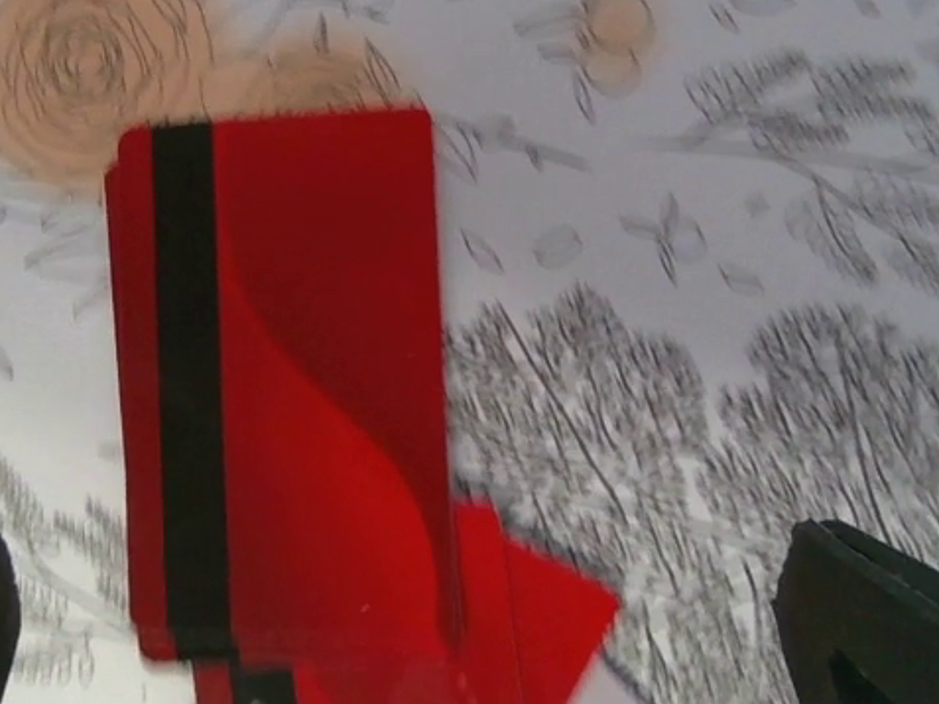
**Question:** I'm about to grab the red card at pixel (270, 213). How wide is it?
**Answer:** 5.4 cm

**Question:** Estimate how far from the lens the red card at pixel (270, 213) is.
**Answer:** 14.0 cm

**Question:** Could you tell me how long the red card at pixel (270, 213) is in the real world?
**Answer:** 8.9 cm

